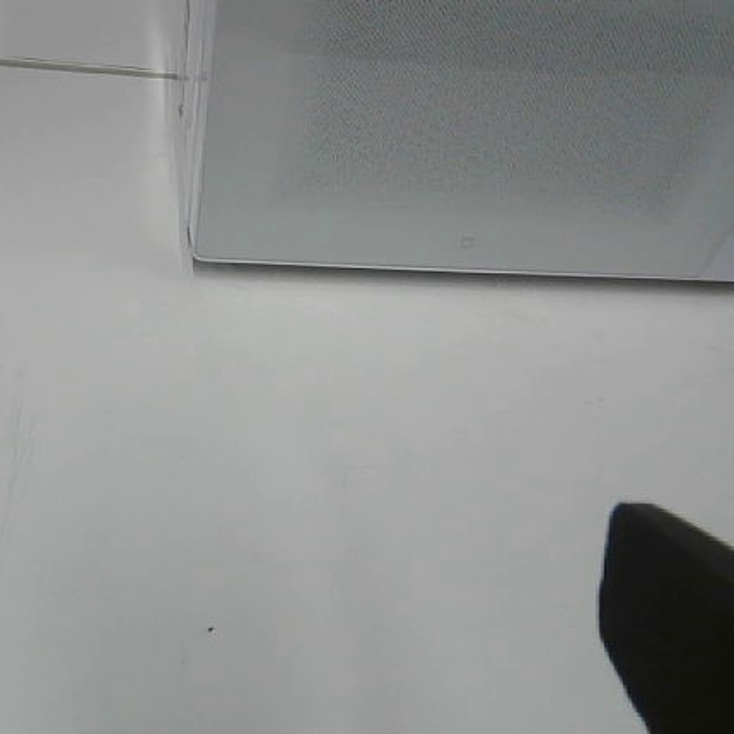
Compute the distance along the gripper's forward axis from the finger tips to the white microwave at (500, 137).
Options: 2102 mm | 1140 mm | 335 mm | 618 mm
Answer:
335 mm
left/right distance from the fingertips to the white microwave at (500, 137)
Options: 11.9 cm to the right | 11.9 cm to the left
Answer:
11.9 cm to the right
